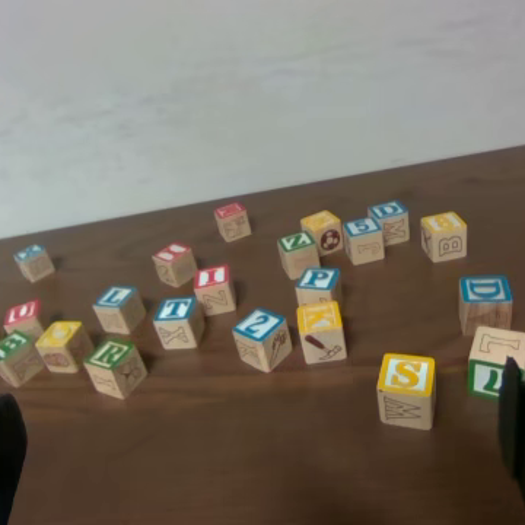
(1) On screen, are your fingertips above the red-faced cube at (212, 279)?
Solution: No
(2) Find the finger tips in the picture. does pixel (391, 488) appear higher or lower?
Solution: Lower
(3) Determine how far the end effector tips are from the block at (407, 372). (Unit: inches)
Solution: About 8.1in
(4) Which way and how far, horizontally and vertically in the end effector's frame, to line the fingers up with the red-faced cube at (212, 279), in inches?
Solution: Left by 1.5in and down by 4.5in
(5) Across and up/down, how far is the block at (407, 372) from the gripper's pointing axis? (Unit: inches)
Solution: Right by 3.5in and down by 4.1in
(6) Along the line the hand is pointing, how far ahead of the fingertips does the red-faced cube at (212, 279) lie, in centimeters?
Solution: About 29.4cm
